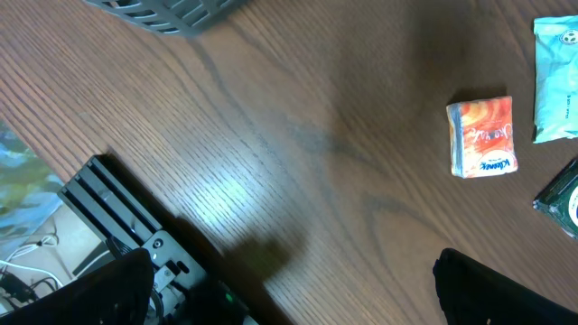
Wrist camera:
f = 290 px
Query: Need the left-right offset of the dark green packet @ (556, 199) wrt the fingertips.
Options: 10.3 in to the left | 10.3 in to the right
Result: 10.3 in to the right
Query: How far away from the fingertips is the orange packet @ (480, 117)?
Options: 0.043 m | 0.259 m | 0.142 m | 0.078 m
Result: 0.259 m
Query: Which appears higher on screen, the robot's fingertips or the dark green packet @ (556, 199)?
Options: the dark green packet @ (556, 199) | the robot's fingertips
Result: the dark green packet @ (556, 199)
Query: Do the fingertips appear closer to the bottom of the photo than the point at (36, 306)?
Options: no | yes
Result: no
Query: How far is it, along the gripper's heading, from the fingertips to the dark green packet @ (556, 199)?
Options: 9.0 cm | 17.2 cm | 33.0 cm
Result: 17.2 cm
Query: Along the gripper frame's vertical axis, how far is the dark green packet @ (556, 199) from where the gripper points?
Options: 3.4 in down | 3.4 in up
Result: 3.4 in down
